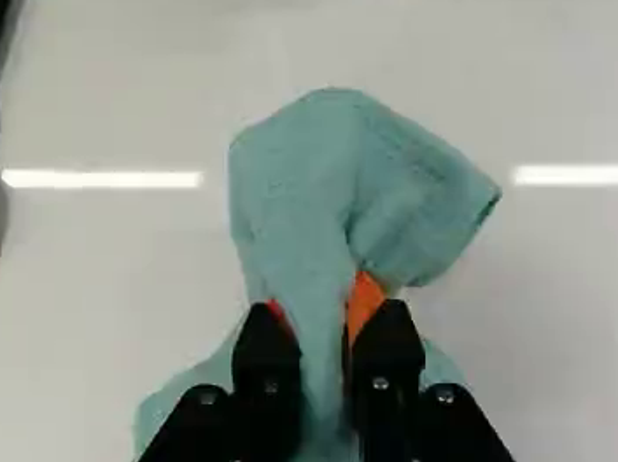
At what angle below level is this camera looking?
Approx. 72°
